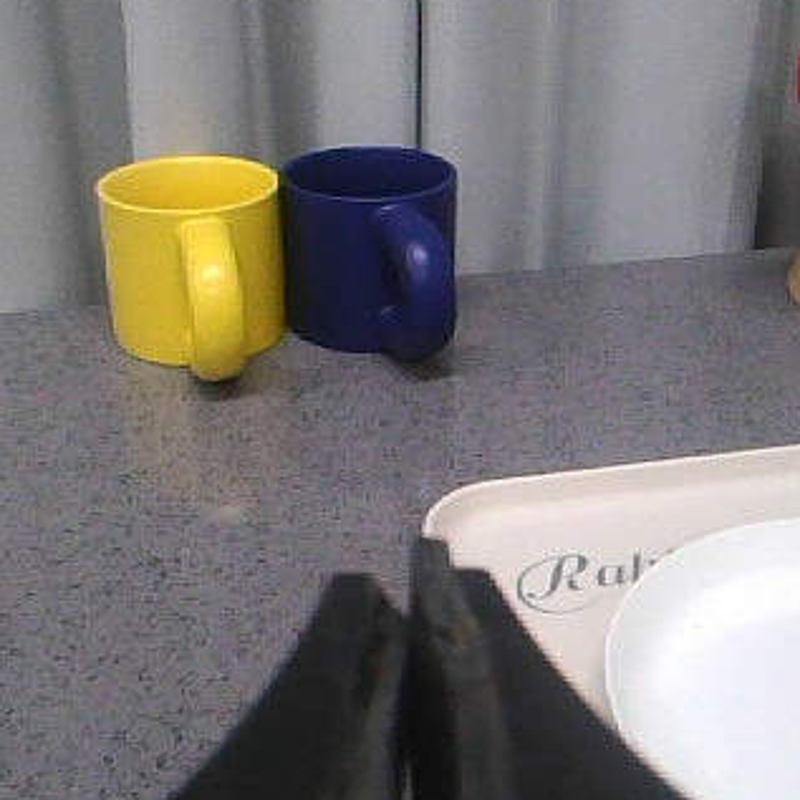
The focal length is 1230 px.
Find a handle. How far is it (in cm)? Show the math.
Position in the image: (203, 238)
Opposite edges: (205, 217), (221, 380)
Span in pixels = √((221 − 205)² + (380 − 217)²) = 164 px
True span ≈ 7.5 cm
Distance from the camera = focal length × true span / span in pixels = 1230 × 7.5 / 164 = 56.2 cm
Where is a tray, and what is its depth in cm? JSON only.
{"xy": [566, 541], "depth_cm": 46.5}
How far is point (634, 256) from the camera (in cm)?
72.3
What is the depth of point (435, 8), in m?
0.633
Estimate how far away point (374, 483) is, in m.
0.506
